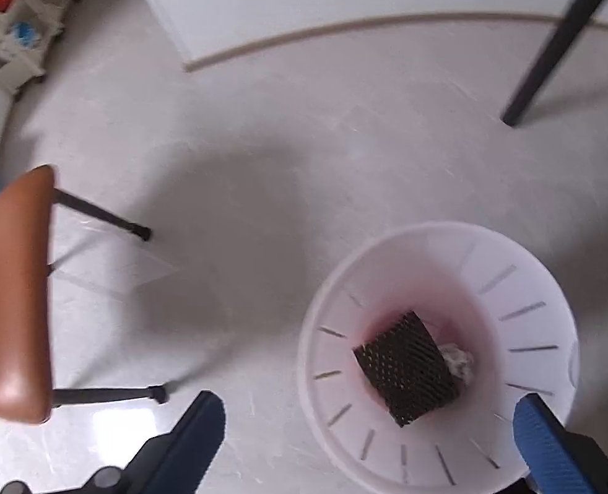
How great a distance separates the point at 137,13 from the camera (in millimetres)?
1360

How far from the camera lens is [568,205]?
32.29 inches

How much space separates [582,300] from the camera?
2.455ft

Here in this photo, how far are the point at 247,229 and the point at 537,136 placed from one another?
32.52 inches

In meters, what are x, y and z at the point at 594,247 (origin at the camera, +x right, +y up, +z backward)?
(0.739, 0.024, -0.776)

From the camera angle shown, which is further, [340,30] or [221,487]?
[340,30]

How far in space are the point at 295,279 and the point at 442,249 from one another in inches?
22.16

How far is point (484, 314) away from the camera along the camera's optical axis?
1.424ft

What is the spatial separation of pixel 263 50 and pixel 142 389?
104.8 cm

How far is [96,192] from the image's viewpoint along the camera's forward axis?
1.103 meters

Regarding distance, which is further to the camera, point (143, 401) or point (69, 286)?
point (69, 286)

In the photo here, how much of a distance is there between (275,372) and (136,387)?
403 millimetres

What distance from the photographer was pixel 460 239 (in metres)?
0.341

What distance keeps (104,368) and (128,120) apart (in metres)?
0.788

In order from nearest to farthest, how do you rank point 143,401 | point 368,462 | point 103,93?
point 368,462 < point 143,401 < point 103,93

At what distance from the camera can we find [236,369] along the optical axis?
0.869 m

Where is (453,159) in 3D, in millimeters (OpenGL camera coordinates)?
(374, 235, -911)

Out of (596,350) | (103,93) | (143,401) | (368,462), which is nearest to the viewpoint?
(368,462)

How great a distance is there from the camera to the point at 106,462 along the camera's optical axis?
0.869 metres

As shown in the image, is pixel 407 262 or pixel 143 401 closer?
pixel 407 262

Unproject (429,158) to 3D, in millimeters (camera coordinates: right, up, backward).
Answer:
(312, 235, -923)

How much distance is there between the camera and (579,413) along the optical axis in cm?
67.3

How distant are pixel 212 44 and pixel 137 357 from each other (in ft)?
3.126
